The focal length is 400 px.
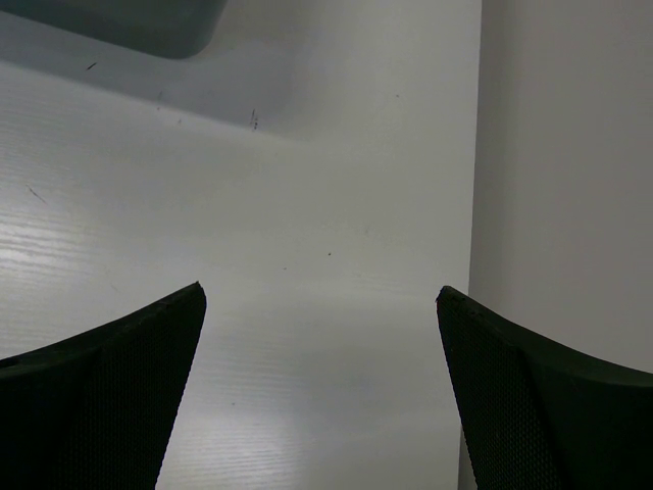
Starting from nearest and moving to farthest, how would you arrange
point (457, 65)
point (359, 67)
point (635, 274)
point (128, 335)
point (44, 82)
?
1. point (128, 335)
2. point (44, 82)
3. point (635, 274)
4. point (359, 67)
5. point (457, 65)

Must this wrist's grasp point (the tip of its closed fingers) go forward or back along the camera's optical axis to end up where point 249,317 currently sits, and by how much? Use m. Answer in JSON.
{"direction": "forward", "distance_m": 0.158}

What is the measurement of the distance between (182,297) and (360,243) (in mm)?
235

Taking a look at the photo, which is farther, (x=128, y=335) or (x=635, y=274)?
(x=635, y=274)

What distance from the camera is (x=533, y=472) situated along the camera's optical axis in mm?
78

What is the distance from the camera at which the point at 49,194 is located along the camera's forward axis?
0.26 m

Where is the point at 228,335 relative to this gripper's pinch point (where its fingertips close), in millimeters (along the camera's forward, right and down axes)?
(151, -75, 51)

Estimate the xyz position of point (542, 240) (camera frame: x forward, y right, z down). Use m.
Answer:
(0.367, 0.191, -0.002)

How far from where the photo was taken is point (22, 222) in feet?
0.83

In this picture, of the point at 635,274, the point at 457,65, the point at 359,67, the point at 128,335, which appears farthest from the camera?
the point at 457,65

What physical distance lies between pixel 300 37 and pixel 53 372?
341 millimetres

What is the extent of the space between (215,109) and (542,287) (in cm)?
31.9

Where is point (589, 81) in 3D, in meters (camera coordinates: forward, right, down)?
(0.346, 0.222, -0.141)

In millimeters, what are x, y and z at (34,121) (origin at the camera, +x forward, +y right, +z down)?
(261, -199, -79)

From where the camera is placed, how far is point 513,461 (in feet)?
0.28

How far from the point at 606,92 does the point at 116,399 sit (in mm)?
398

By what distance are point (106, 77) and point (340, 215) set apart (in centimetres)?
20.2

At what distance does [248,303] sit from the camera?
1.011ft

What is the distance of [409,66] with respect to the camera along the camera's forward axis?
39.3 cm

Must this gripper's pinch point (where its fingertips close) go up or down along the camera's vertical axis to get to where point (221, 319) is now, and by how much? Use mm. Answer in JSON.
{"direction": "down", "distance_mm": 38}

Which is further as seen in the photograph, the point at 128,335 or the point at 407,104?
the point at 407,104

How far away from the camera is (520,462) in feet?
0.27

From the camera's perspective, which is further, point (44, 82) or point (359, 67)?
point (359, 67)

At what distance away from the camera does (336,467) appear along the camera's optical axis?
325 millimetres

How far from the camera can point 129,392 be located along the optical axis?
95 millimetres

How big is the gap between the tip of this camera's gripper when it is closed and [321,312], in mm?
187

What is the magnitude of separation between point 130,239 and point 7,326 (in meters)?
0.09
